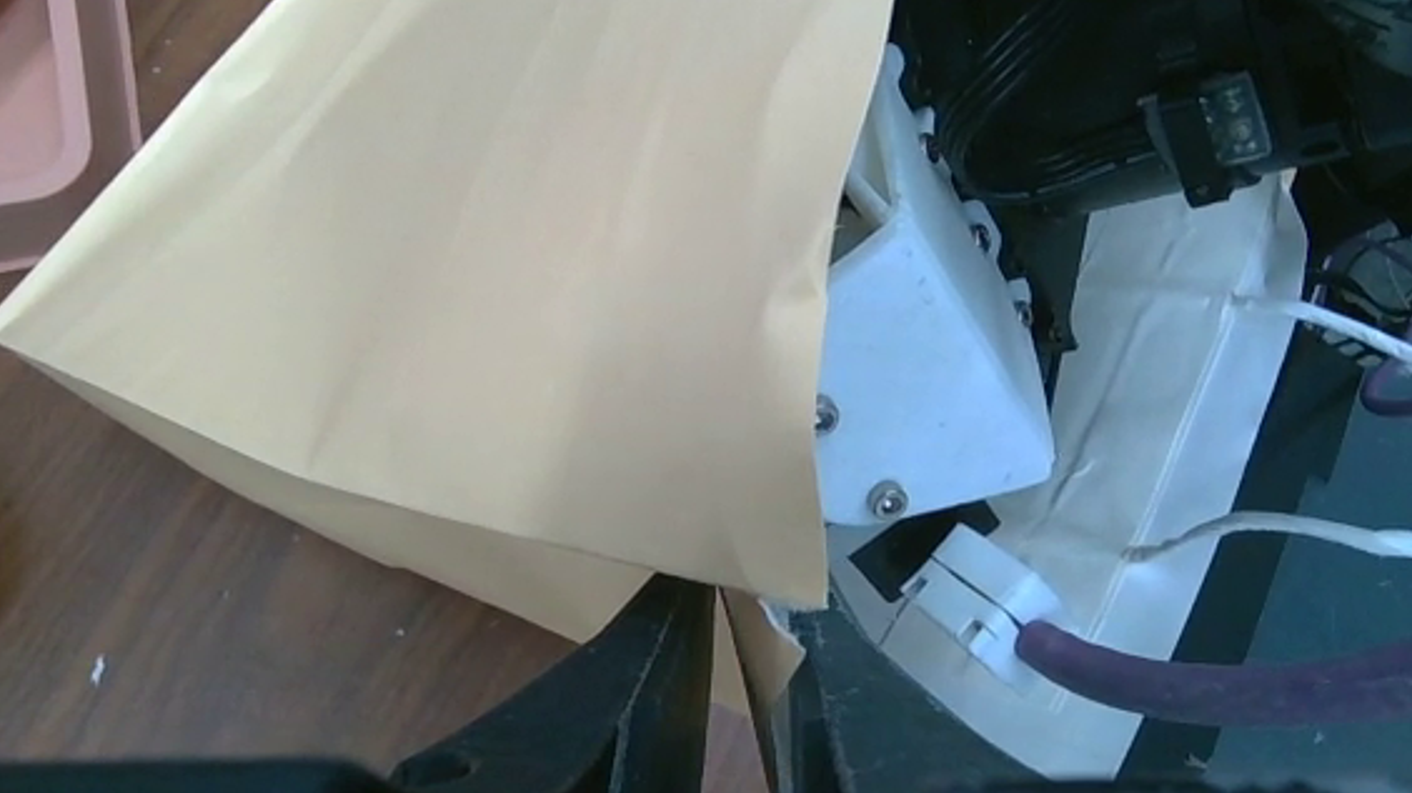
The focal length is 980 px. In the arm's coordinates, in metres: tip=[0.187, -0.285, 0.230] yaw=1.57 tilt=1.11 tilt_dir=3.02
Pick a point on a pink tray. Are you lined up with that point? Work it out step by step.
Pink tray: pixel (61, 78)
Spot straight below the gripper: (621, 624)
Offset right in the image ≈ -0.187 m
Offset up in the image ≈ 0.163 m
Image right, in the arm's axes = (cos(yaw), sin(yaw)) = (cos(1.57), sin(1.57)) = (0.001, 1.000)
Image up, in the arm's axes = (-sin(yaw), cos(yaw)) = (-1.000, 0.001)
Move = offset right * image right + offset up * image up = -0.187 * (0.001, 1.000) + 0.163 * (-1.000, 0.001) = (-0.163, -0.187) m
New position = tip + move = (0.187, -0.285) + (-0.163, -0.187) = (0.024, -0.472) m
Distance to move = sqrt((-0.163)^2 + (-0.187)^2) = 0.248 m
Lined up (within 0.02 m)? 0.248 >= 0.02, so no
